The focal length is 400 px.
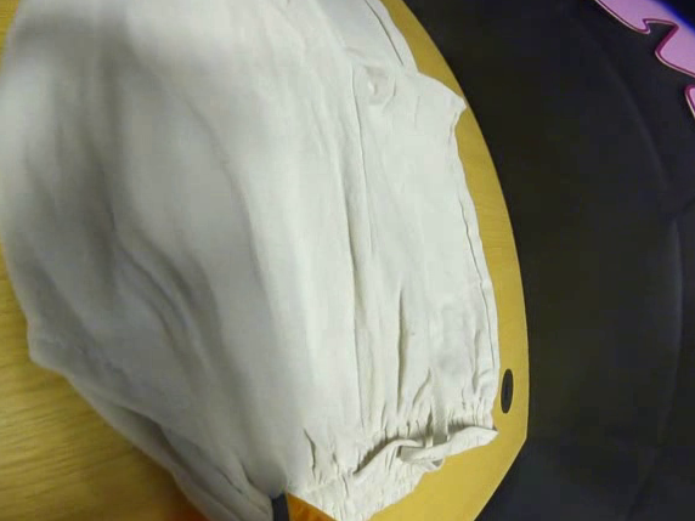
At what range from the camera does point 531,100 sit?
417 mm

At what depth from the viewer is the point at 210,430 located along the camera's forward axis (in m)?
0.101

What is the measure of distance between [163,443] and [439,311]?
0.591 feet

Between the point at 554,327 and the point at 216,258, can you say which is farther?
the point at 554,327

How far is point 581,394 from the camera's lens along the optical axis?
15.81 inches

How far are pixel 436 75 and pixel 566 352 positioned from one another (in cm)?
39.9

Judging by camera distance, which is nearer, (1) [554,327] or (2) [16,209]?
(2) [16,209]

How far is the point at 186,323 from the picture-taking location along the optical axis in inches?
4.12

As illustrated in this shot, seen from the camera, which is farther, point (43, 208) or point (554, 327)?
point (554, 327)

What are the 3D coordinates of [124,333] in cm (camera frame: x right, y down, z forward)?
(-5.9, 2.1, 9.0)

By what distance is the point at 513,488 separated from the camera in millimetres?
429

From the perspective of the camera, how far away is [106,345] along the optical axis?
0.279ft

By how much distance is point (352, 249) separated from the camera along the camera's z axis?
0.573 ft

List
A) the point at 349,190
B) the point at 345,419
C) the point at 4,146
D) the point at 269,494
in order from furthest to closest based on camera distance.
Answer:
1. the point at 349,190
2. the point at 345,419
3. the point at 269,494
4. the point at 4,146

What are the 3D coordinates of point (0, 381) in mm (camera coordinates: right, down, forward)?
(-81, 30, 60)

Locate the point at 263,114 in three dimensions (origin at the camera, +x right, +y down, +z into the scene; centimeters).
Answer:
(-3.1, -7.1, 15.2)

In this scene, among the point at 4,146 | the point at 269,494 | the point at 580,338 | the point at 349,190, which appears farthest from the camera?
the point at 580,338

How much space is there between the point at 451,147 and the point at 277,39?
18.3 centimetres

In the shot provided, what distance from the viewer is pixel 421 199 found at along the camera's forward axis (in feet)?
0.819

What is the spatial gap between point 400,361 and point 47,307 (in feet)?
0.502

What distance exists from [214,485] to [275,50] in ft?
0.710

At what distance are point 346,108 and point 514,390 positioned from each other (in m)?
0.363

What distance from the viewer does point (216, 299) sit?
0.114m
